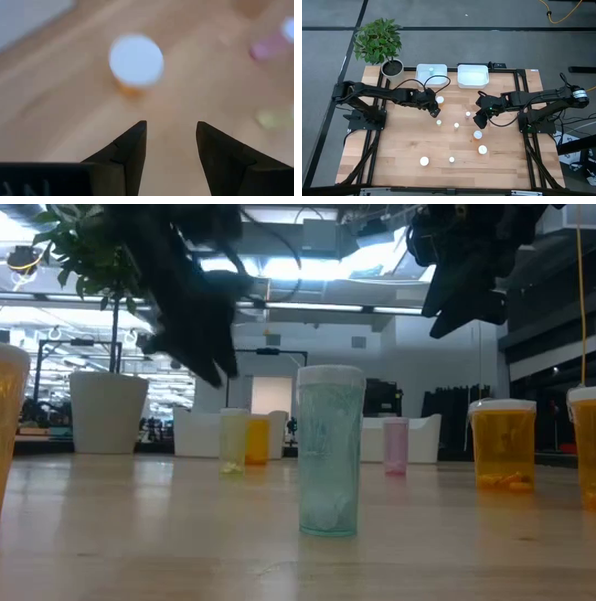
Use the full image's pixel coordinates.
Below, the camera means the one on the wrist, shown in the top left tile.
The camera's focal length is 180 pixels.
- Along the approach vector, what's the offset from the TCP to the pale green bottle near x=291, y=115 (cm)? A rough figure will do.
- Approximately 13 cm.
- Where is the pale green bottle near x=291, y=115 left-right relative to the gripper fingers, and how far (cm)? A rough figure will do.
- Right 18 cm.
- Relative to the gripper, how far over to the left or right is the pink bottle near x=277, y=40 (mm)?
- Right 136 mm.
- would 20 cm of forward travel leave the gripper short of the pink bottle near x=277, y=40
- No.
